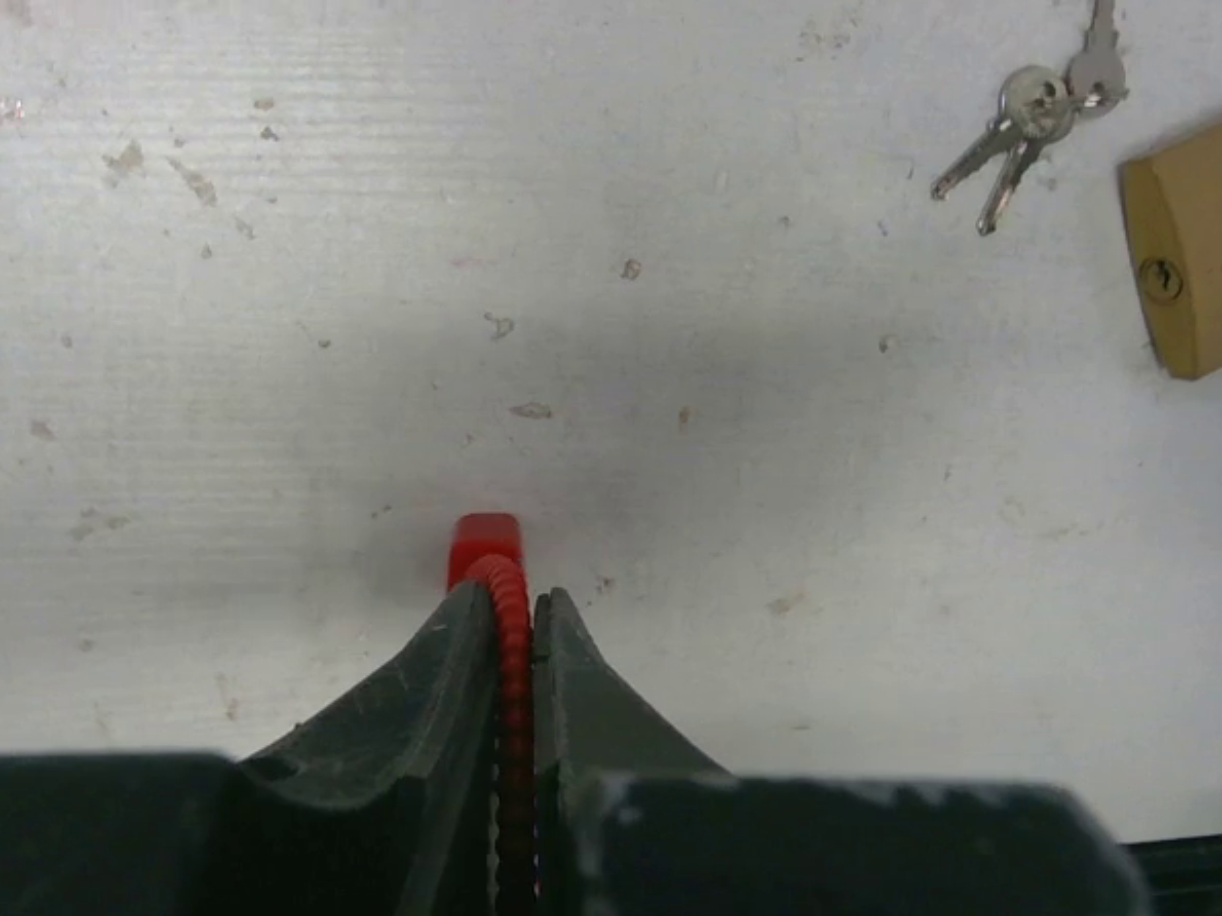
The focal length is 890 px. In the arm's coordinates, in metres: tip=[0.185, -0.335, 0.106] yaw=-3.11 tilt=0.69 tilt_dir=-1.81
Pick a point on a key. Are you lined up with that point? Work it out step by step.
Key: pixel (1093, 72)
Where the gripper would land if it went straight down: (458, 489)
Offset right in the image ≈ 0.175 m
Offset up in the image ≈ 0.111 m
Image right, in the arm's axes = (cos(yaw), sin(yaw)) = (cos(-3.11), sin(-3.11)) = (-1.000, -0.032)
Image up, in the arm's axes = (-sin(yaw), cos(yaw)) = (0.032, -1.000)
Move = offset right × image right + offset up × image up = 0.175 × (-1.000, -0.032) + 0.111 × (0.032, -1.000) = (-0.171, -0.117) m
Target = tip + move = (0.185, -0.335) + (-0.171, -0.117) = (0.014, -0.452) m
Distance to move = √((-0.171)² + (-0.117)²) = 0.207 m
Lined up (within 0.02 m)? 0.207 ≥ 0.02, so no
